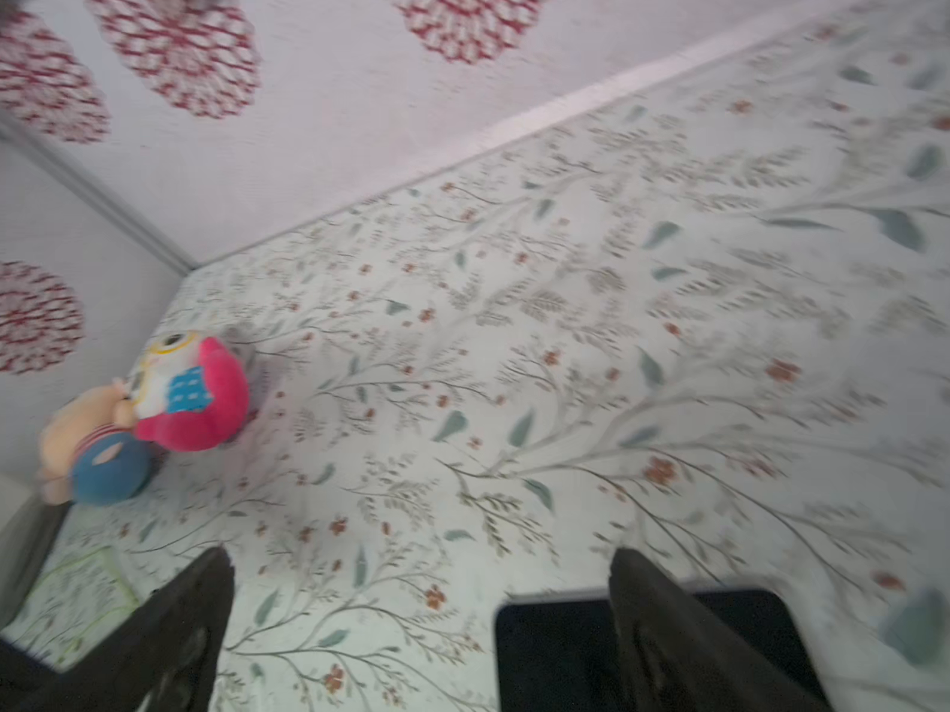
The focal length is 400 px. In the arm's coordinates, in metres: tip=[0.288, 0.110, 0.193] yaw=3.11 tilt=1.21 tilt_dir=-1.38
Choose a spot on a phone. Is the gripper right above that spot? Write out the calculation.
Phone: pixel (557, 652)
Spot straight below the gripper: (594, 647)
Gap right in the image: about -0.021 m
Gap up in the image: about -0.002 m
Image right, in the arm's axes = (cos(yaw), sin(yaw)) = (cos(3.11), sin(3.11)) = (-1.000, 0.032)
Image up, in the arm's axes = (-sin(yaw), cos(yaw)) = (-0.032, -1.000)
Move = gap right * image right + gap up * image up = -0.021 * (-1.000, 0.032) + (-0.002) * (-0.032, -1.000) = (0.021, 0.001) m
Target = tip + move = (0.288, 0.110) + (0.021, 0.001) = (0.309, 0.111) m
Distance to move = sqrt(0.021^2 + 0.001^2) = 0.021 m
Lined up (within 0.02 m)? 0.021 >= 0.02, so no
